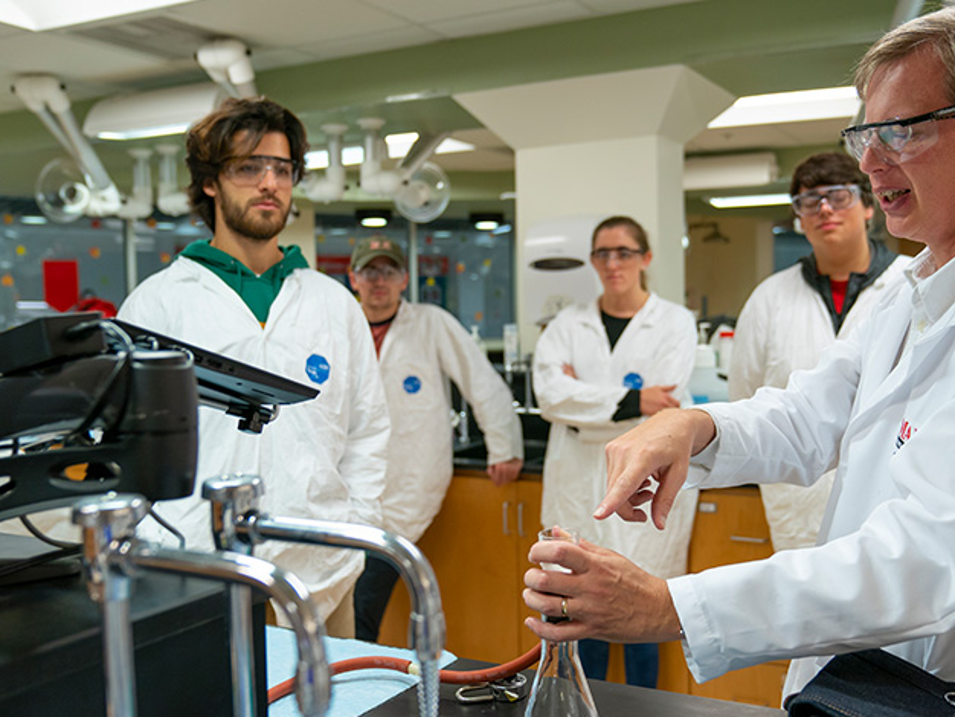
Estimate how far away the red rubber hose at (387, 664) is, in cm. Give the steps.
Opposite edges: (273, 687), (536, 662)
Actual span ≈ 31.6 cm
Apparent span = √((536 - 273)² + (687 - 662)²) = 264 px
Focal length ≈ 910 px
Depth = focal length · actual span / apparent span = 910 · 31.6 / 264 = 108.9 cm
